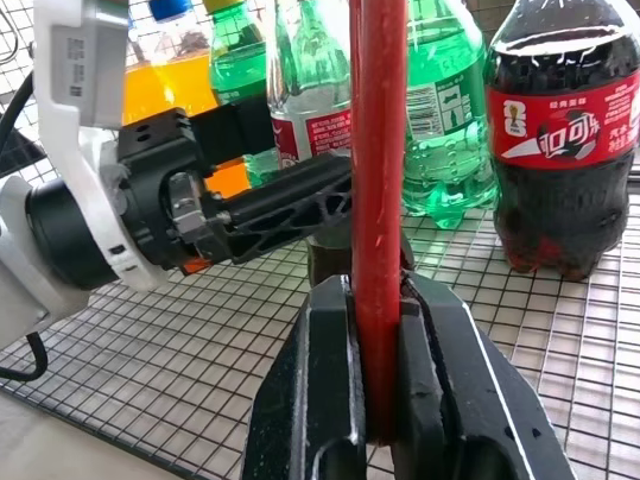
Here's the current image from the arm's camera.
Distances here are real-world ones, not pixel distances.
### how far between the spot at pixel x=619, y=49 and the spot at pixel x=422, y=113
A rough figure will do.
About 9 cm

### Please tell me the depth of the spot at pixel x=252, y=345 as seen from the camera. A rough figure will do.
About 24 cm

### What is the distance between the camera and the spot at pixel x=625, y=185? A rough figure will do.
About 21 cm

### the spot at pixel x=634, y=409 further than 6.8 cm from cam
Yes

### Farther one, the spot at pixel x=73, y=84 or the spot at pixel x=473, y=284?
The spot at pixel x=473, y=284

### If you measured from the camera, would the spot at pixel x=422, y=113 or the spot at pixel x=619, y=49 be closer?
The spot at pixel x=619, y=49

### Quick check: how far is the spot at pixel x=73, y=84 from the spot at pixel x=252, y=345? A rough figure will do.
About 15 cm

